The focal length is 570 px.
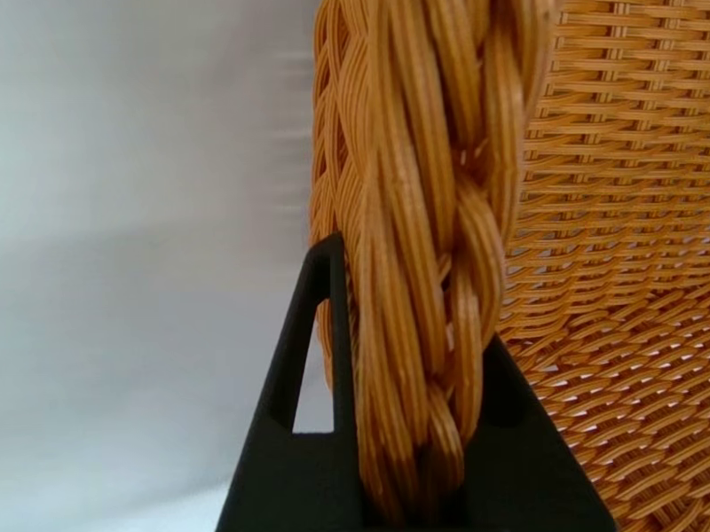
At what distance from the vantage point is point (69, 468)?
0.566 feet

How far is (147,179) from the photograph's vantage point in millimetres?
144

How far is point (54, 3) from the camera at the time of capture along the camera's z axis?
119mm

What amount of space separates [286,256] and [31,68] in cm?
8.1

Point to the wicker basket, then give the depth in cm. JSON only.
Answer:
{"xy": [694, 216], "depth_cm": 20.5}

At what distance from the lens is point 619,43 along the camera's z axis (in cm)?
16.5

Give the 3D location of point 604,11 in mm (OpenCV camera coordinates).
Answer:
(69, -70, 160)

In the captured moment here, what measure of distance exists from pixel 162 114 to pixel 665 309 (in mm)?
191

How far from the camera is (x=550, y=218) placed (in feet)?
0.593

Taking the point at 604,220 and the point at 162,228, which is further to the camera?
the point at 604,220

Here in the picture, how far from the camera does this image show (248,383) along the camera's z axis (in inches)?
7.36

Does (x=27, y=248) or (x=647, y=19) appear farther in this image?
(x=647, y=19)

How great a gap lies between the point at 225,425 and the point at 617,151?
0.503ft

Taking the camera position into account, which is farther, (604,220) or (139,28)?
(604,220)

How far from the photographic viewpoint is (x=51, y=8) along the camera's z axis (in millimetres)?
119

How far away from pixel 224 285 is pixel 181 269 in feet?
0.045

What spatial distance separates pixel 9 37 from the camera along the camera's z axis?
0.388 feet

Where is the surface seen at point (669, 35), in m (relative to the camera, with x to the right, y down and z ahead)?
(0.092, -0.067, 0.170)
